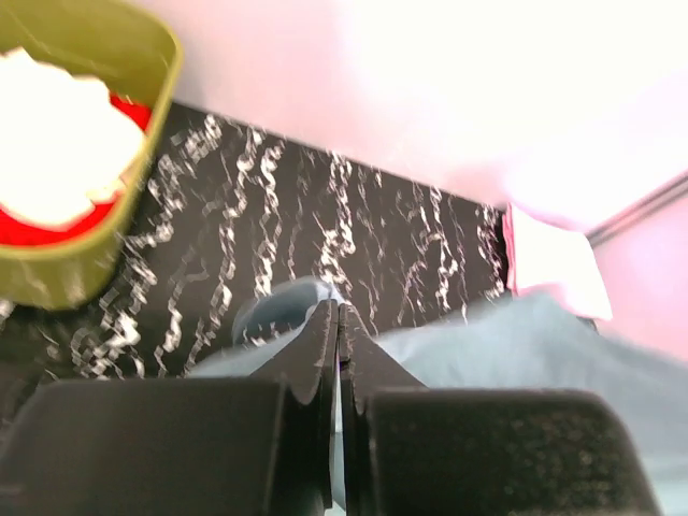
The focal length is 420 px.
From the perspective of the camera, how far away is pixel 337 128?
0.75m

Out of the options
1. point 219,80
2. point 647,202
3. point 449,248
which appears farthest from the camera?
point 647,202

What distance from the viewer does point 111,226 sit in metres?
0.38

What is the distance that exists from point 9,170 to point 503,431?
0.56 m

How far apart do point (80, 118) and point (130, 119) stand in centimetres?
6.6

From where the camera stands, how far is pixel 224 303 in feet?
1.85

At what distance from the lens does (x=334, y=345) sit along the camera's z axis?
0.347 feet

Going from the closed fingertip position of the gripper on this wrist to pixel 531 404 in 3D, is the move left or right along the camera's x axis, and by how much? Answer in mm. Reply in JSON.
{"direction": "right", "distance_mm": 17}

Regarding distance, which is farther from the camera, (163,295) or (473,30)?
(473,30)

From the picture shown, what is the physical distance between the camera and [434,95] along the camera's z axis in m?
0.69

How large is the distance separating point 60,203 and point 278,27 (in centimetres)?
37.4

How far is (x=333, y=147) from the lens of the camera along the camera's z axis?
795 mm

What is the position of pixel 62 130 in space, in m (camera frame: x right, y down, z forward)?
(-0.327, -0.152, 0.479)

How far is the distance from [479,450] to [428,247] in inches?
30.13

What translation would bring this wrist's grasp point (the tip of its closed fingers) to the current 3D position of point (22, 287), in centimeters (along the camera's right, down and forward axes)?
(-31.5, 0.6, 25.7)

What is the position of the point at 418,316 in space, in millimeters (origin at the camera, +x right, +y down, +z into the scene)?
(121, 90, 692)

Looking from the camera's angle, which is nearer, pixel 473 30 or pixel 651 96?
pixel 473 30

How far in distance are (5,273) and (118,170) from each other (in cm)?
18.1

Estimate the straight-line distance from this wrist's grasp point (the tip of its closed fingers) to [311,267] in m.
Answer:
0.51

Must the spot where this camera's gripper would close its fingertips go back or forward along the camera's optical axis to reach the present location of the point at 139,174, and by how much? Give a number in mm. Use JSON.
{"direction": "forward", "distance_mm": 273}

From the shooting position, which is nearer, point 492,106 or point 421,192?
point 492,106

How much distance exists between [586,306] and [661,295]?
0.520 ft

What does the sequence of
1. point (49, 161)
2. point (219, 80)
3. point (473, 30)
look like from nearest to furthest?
point (49, 161)
point (473, 30)
point (219, 80)

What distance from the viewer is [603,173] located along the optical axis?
831mm

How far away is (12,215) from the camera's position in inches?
17.61

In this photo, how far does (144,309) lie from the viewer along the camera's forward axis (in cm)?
51.8

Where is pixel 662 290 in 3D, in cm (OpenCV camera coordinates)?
(63.9, 5.8, 83.4)
